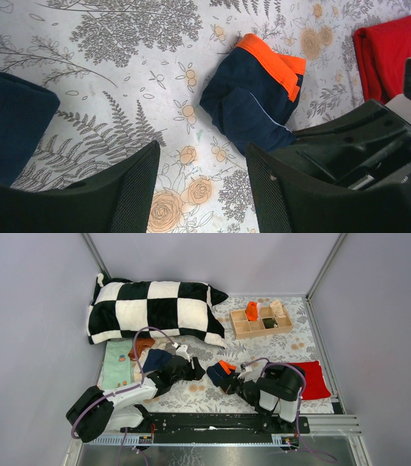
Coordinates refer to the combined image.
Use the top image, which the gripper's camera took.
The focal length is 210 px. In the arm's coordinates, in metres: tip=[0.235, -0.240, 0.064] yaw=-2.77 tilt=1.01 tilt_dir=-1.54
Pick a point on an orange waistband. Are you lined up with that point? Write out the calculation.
Orange waistband: at (267, 55)
Spot straight below the gripper: (175, 140)
Error right in the picture ~ 0.080 m
Error up in the picture ~ 0.084 m
Picture right, in the arm's axes = (cos(yaw), sin(yaw)) = (cos(-2.77), sin(-2.77)) = (-0.932, -0.363)
Picture up, in the arm's axes = (-sin(yaw), cos(yaw)) = (0.363, -0.932)
Move = error right * picture right + error up * picture up = 0.080 * (-0.932, -0.363) + 0.084 * (0.363, -0.932) = (-0.044, -0.107) m
Goal = tip + move = (0.235, -0.240) + (-0.044, -0.107) = (0.191, -0.347) m
Length of the move = sqrt((-0.044)**2 + (-0.107)**2) = 0.116 m
Lined up (within 0.02 m)? 0.116 >= 0.02, so no
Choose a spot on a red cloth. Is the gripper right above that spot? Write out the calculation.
Red cloth: at (385, 58)
Spot straight below the gripper: (175, 140)
Error right in the picture ~ 0.349 m
Error up in the picture ~ 0.127 m
Picture right, in the arm's axes = (cos(yaw), sin(yaw)) = (cos(-2.77), sin(-2.77)) = (-0.932, -0.363)
Picture up, in the arm's axes = (-sin(yaw), cos(yaw)) = (0.363, -0.932)
Move = error right * picture right + error up * picture up = 0.349 * (-0.932, -0.363) + 0.127 * (0.363, -0.932) = (-0.279, -0.245) m
Goal = tip + move = (0.235, -0.240) + (-0.279, -0.245) = (-0.044, -0.485) m
Length of the move = sqrt((-0.279)**2 + (-0.245)**2) = 0.371 m
Lined up (within 0.02 m)? 0.371 >= 0.02, so no
